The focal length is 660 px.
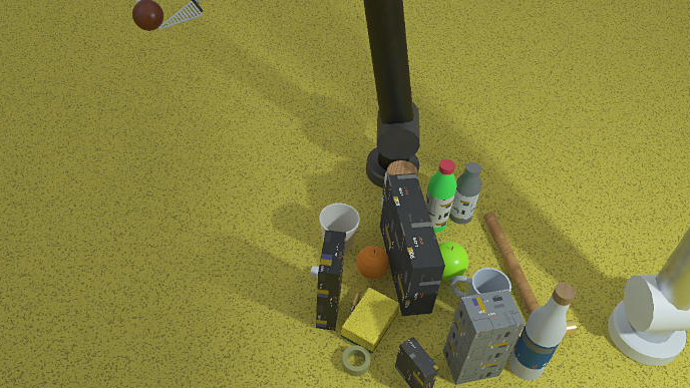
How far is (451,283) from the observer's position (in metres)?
1.217

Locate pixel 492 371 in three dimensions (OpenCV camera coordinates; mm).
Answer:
(253, 304, 1129)

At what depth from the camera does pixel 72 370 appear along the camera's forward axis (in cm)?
111.0

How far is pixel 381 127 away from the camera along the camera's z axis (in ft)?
4.405

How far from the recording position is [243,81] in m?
1.666

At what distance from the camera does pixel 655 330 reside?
1.120m

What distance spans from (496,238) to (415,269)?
293 mm

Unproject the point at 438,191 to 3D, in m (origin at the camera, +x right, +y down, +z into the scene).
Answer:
(0.182, -0.004, 1.277)

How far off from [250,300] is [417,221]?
0.347 meters

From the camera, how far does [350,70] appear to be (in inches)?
67.74

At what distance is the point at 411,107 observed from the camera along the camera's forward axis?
4.335 ft

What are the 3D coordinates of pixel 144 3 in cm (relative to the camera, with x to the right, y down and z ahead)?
(-36.4, -34.7, 118.4)

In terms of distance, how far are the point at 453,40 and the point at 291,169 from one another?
67.7 centimetres

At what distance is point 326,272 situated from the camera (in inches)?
41.90

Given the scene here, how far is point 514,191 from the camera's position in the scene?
1.455 m

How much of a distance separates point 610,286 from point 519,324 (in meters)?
0.372
